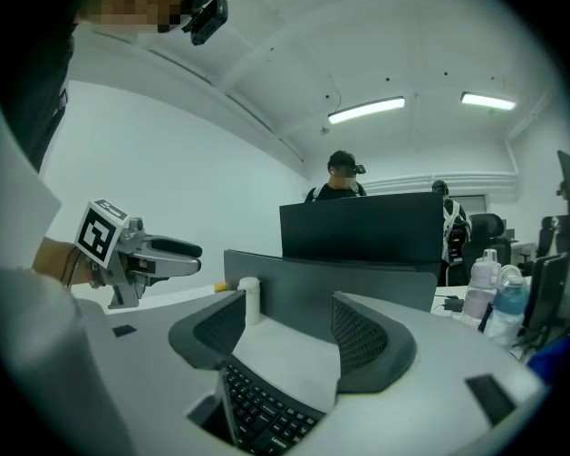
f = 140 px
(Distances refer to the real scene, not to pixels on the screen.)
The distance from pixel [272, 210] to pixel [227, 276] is 170.6 cm.
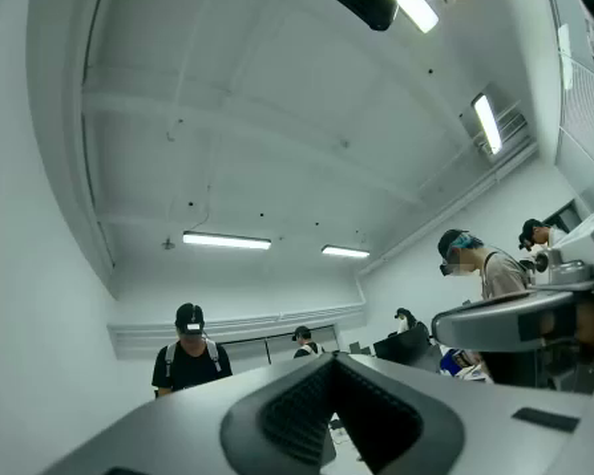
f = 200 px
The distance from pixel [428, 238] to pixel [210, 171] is 403.4 cm.
